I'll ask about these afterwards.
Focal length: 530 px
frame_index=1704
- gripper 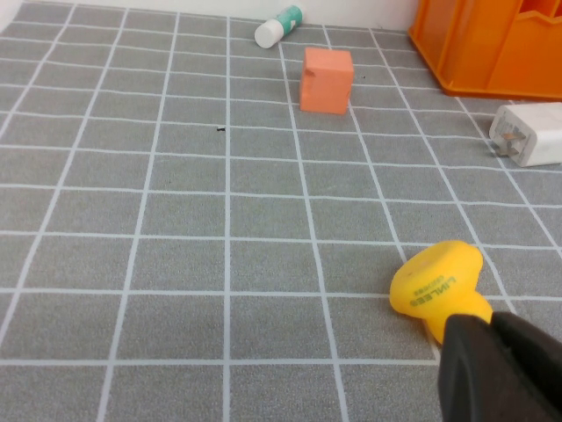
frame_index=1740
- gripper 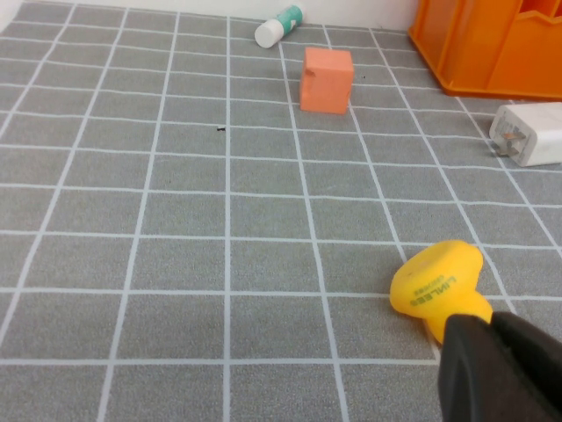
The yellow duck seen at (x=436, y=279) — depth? Roughly 9.1 inches
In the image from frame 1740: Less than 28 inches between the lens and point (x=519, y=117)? Yes
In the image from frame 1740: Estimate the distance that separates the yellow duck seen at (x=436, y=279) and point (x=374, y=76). Roughly 11.6 inches
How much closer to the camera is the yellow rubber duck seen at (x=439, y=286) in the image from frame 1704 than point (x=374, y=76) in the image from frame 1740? 9.8 inches
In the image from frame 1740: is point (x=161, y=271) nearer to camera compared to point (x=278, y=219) Yes
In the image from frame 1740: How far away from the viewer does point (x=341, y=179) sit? Roughly 13.8 inches
